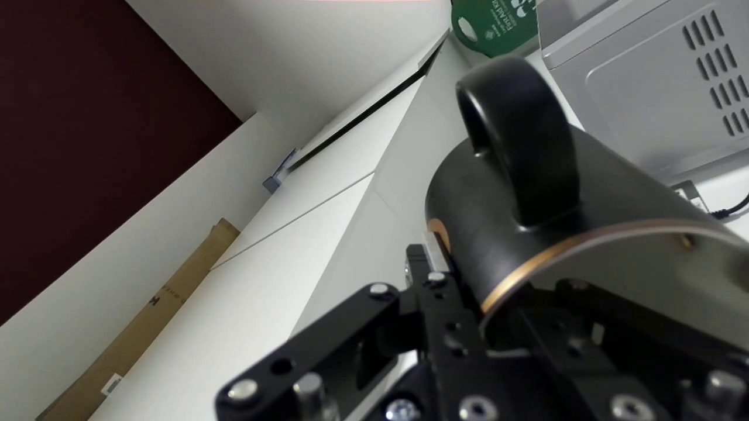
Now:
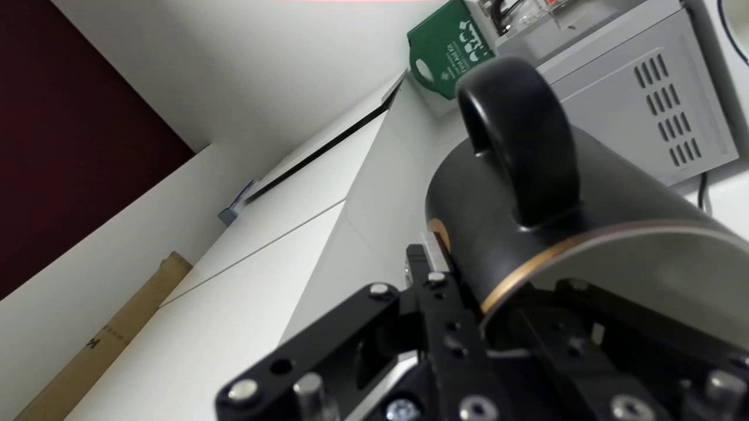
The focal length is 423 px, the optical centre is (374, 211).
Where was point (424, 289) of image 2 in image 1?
on the gripper
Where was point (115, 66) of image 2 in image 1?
[165, 39]
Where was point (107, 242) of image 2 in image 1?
[163, 210]
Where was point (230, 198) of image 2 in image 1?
[274, 166]
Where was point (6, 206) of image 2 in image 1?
[75, 176]
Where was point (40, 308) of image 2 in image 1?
[107, 269]
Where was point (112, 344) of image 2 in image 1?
[170, 302]
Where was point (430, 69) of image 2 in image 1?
[473, 28]
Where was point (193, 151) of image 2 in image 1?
[240, 119]
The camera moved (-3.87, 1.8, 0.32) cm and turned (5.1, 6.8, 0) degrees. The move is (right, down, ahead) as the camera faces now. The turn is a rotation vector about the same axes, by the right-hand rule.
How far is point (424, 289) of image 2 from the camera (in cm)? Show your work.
Same point in image 1: it moves with the camera, so can't triangulate
Depth ≈ 12.5 cm
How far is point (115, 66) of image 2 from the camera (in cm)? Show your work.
Same point in image 1: (165, 39)
Lens distortion: small
Without the rotation = (165, 39) rotated by (-5.1, -6.8, 0) degrees = (107, 71)
Parallax in x = 107 - 115 = -8 px, too small to triangulate
Depth ≈ 168.5 cm
